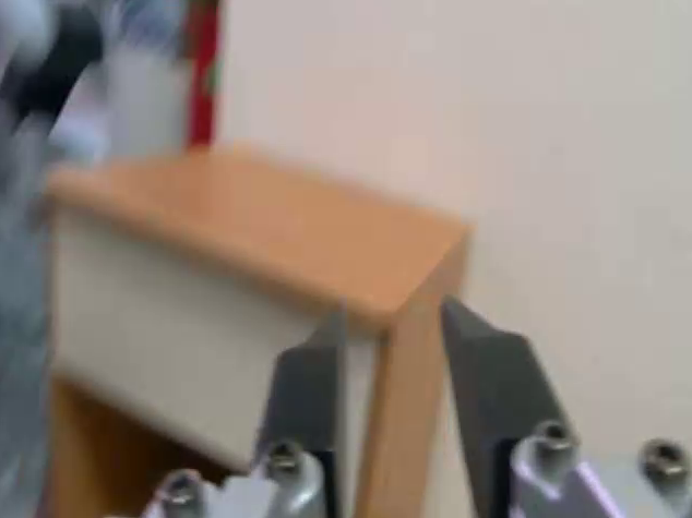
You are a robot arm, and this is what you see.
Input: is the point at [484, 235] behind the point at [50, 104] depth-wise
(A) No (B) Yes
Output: A
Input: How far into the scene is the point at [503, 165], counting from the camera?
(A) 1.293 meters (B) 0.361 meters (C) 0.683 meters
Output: C
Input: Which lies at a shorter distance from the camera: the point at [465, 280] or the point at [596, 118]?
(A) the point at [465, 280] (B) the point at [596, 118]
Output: B
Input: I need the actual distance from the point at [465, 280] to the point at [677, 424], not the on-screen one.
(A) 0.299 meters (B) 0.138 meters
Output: A
